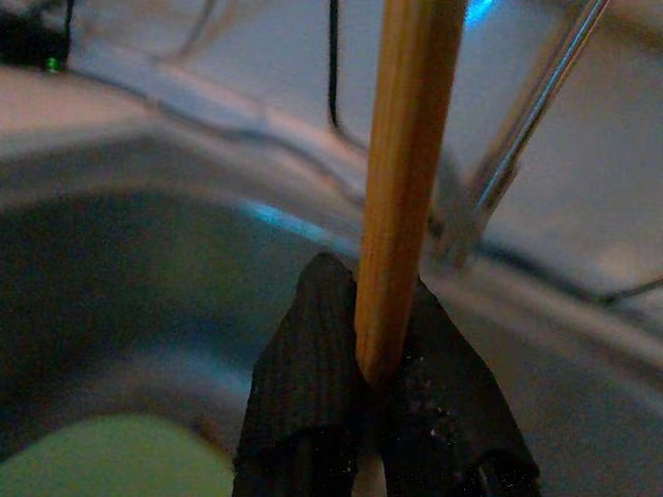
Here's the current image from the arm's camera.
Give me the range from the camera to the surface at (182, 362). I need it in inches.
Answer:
13.0 inches
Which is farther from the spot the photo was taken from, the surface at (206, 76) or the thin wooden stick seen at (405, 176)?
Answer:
the surface at (206, 76)
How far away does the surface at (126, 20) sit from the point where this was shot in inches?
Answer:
14.4 inches
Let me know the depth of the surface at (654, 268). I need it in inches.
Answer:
13.7 inches
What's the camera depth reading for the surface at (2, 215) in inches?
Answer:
8.2 inches
